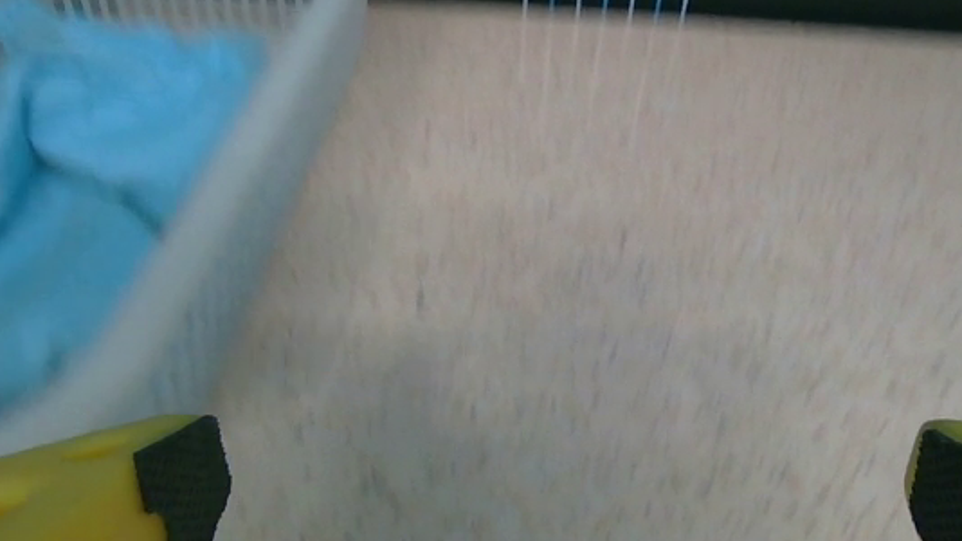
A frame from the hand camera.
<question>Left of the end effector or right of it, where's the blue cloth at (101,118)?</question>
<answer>Left.</answer>
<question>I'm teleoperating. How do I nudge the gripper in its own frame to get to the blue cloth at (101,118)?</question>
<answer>Left: 179 mm, down: 22 mm and forward: 183 mm.</answer>
